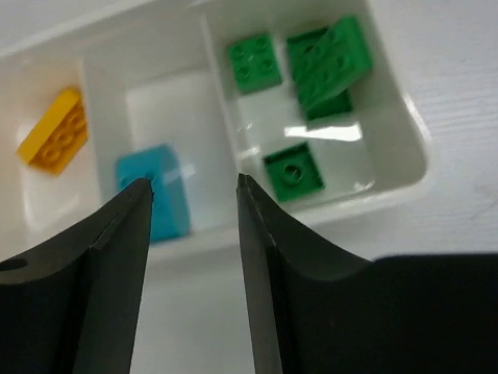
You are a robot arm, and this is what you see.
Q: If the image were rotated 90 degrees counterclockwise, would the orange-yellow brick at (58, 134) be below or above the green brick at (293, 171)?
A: below
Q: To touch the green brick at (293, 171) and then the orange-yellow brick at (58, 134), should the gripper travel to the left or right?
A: left
